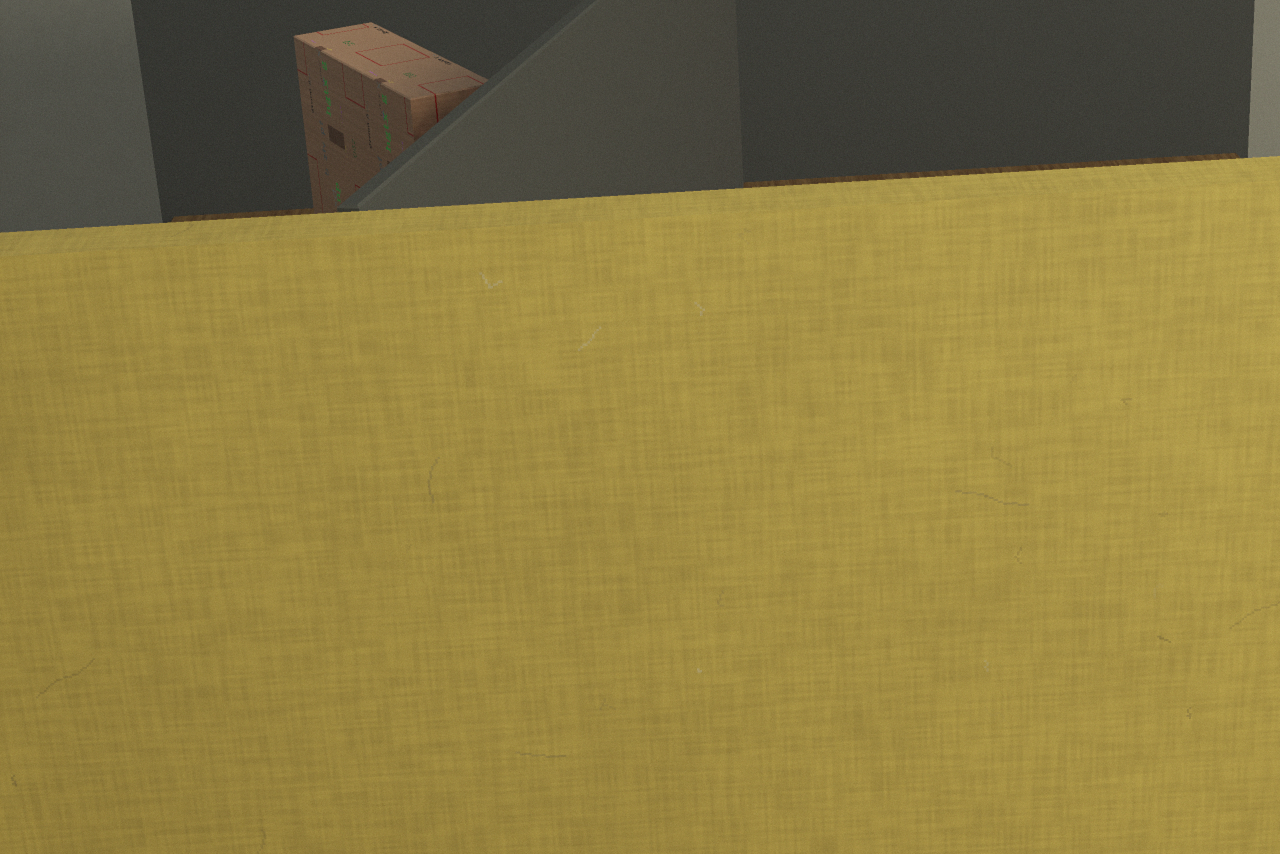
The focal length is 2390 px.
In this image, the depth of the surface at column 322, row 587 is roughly 64.9 cm.
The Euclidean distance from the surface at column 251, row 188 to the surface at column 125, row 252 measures 175.1 cm.
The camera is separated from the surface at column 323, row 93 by 159.9 cm.
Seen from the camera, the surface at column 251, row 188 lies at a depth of 233.4 cm.
